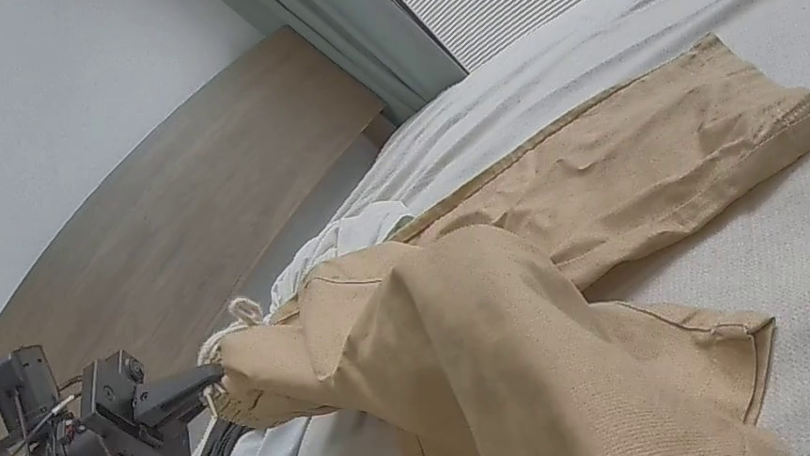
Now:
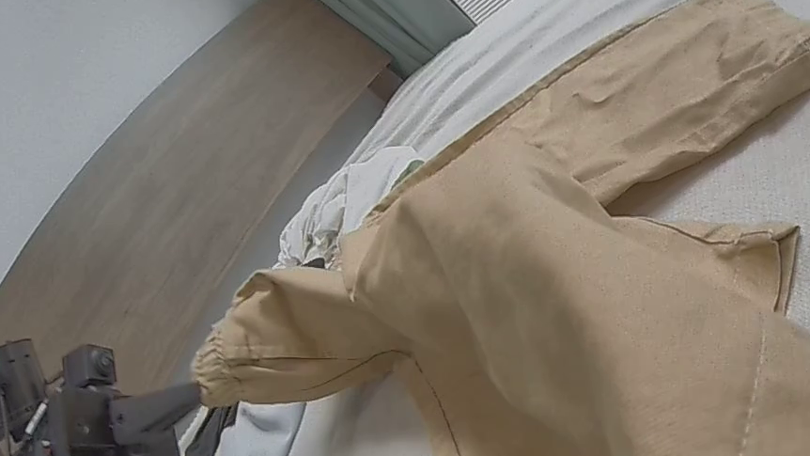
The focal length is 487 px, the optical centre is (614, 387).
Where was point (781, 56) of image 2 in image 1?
[759, 132]
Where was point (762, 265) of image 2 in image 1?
[738, 357]
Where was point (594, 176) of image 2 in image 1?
[576, 255]
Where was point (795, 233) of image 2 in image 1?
[770, 325]
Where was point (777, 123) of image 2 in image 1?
[756, 201]
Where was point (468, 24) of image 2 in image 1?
[459, 73]
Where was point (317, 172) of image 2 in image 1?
[309, 221]
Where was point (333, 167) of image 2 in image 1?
[326, 214]
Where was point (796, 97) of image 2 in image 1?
[774, 173]
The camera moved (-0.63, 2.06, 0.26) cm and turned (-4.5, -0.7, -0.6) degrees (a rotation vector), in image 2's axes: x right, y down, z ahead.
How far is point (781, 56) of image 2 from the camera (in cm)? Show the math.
In image 1: (759, 132)
Lens distortion: too large to triangulate
Depth by eye ≈ 20.0 cm
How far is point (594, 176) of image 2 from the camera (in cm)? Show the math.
In image 1: (576, 255)
Lens distortion: too large to triangulate
Depth by eye ≈ 24.8 cm
